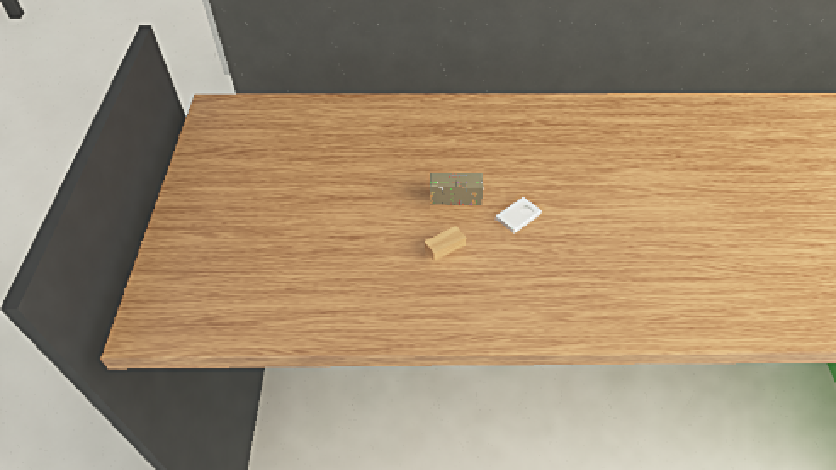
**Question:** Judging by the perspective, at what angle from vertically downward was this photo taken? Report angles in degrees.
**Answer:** 40°

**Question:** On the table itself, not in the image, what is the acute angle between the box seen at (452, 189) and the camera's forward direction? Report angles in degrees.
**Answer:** 88°

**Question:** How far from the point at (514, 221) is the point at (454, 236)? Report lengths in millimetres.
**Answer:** 101 mm

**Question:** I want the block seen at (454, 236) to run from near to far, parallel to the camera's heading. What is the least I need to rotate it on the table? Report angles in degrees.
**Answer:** 59°

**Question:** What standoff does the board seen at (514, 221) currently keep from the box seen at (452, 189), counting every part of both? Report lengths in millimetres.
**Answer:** 35 mm

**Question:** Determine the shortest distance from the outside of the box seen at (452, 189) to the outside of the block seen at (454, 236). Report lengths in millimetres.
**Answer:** 60 mm

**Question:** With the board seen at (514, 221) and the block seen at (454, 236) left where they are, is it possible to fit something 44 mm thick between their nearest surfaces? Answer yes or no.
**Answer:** yes

